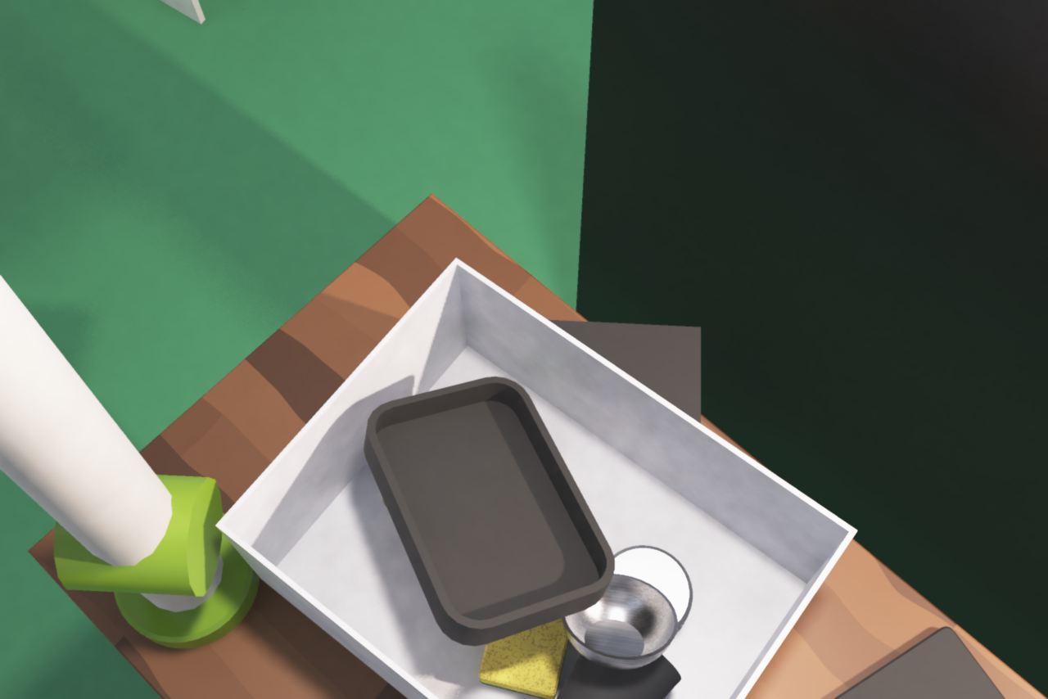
Depth reading at the spot at (564,502)? A rough figure will do.
=> 1013 millimeters.
Based on this photo, what's the distance between the tray seen at (486,510) and the bowl seen at (624,625)? A rough figure will do.
=> 147 millimeters.
How far into the scene is the tray seen at (486,510), counting from the camera? A rough figure will do.
=> 998 millimeters.
Need the closer of the spot at (27,223) and the bowl seen at (624,625) to the camera.
=> The bowl seen at (624,625).
From where the camera is, is the spot at (113,253) the more distant one compared to the spot at (182,540)? (Y/N)
=> Y.
Along the viewing direction, how far away is the spot at (554,408)? A rough figure will do.
=> 1165 millimeters.
